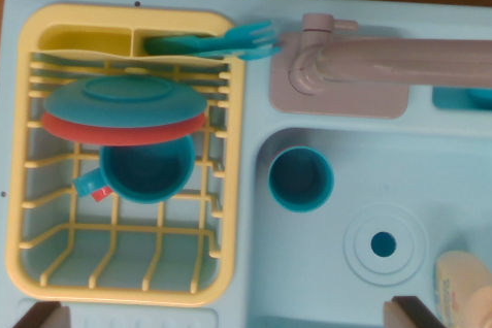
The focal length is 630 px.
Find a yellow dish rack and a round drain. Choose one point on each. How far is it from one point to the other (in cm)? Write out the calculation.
Yellow dish rack: at (75, 249), depth ≈ 44.9 cm
Round drain: at (385, 236), depth ≈ 45.8 cm
Offset in the image plane ≈ 22.2 cm
Depth offset = 45.8 − 44.9 = 0.9 cm
Total distance = √(offset in the image plane² + depth offset²) = √(22.2² + 0.9²) = 22.2 cm
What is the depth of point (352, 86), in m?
0.377
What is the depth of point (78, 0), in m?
0.402
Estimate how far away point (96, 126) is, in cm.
33.9
